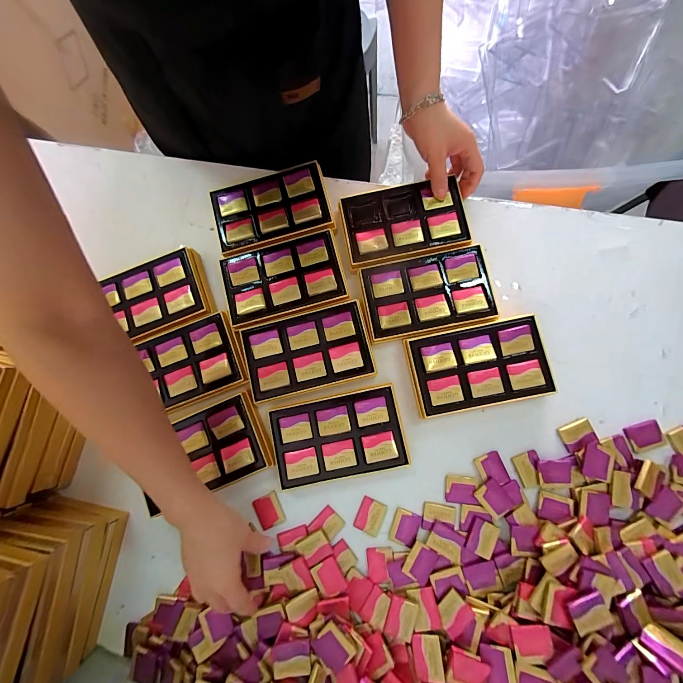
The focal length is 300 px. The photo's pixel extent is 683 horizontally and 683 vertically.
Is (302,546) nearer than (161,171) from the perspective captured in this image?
Yes

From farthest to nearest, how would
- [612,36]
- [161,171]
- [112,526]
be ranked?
1. [612,36]
2. [161,171]
3. [112,526]

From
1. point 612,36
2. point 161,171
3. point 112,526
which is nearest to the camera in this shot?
point 112,526

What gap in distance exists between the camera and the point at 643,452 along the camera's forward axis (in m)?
0.369

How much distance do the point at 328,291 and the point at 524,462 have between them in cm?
33.1

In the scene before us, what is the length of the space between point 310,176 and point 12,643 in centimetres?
60.7

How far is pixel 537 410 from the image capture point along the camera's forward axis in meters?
0.395

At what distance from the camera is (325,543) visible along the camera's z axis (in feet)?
1.242

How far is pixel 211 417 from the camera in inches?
15.32

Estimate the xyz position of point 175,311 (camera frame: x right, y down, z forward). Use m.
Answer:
(-0.232, -0.042, 0.420)

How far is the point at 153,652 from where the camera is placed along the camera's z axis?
14.41 inches

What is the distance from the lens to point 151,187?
0.481 metres

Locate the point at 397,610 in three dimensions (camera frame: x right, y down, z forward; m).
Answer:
(0.064, 0.311, 0.348)

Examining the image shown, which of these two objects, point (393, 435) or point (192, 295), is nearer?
point (393, 435)

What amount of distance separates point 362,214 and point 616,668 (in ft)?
1.907

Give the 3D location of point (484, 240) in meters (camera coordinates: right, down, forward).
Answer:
(0.203, -0.143, 0.429)

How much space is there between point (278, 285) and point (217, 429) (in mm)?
204

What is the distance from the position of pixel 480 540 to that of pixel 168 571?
406 mm

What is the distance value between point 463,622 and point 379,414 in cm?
25.2

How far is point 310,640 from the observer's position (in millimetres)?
339

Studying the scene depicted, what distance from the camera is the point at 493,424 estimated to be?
39.2 centimetres

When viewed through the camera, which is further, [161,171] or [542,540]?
[161,171]

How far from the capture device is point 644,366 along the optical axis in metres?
0.394
